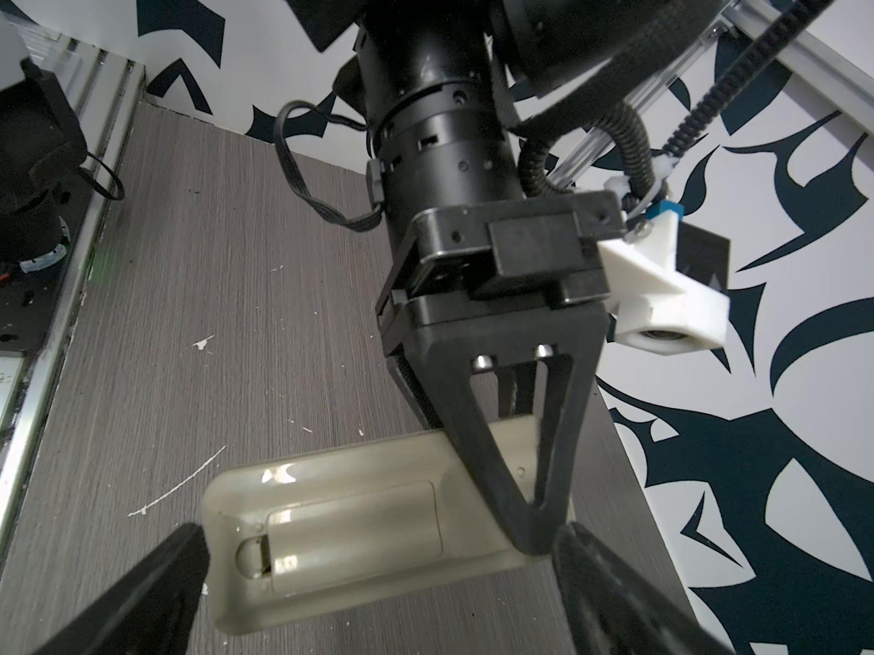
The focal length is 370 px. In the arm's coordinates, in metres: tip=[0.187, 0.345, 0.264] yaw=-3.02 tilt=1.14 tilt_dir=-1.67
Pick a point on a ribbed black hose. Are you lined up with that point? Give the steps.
Ribbed black hose: at (631, 135)
Going straight down, the gripper lands at: (336, 556)
Gap right in the picture ≈ 0.071 m
Gap up in the picture ≈ 0.121 m
Picture right, in the arm's axes = (cos(yaw), sin(yaw)) = (cos(-3.02), sin(-3.02)) = (-0.993, -0.121)
Picture up, in the arm's axes = (-sin(yaw), cos(yaw)) = (0.121, -0.993)
Move = gap right × picture right + gap up × picture up = 0.071 × (-0.993, -0.121) + 0.121 × (0.121, -0.993) = (-0.056, -0.129) m
New position = tip + move = (0.187, 0.345) + (-0.056, -0.129) = (0.131, 0.216) m
Distance to move = √((-0.056)² + (-0.129)²) = 0.141 m
Lined up (within 0.02 m)? 0.141 ≥ 0.02, so no
